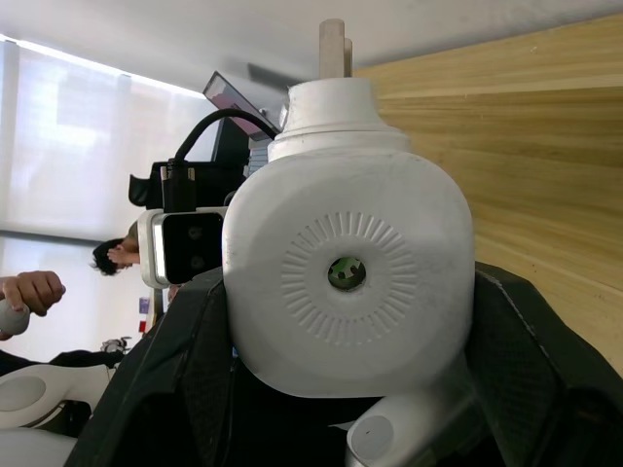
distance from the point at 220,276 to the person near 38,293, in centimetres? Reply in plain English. A string stretched from the point at 220,276 to the person near 38,293 would measure 83.5 centimetres.
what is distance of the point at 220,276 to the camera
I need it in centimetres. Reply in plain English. The point at 220,276 lies at roughly 9.1 centimetres from the camera.
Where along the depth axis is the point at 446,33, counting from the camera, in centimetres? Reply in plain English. In this image, the depth of the point at 446,33 is roughly 48.1 centimetres.
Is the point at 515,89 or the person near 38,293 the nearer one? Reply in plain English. Out of the point at 515,89 and the person near 38,293, closest to the camera is the point at 515,89.
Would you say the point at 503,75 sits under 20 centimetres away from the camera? No.
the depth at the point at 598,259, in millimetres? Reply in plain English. Measured from the camera, the point at 598,259 is 295 millimetres away.
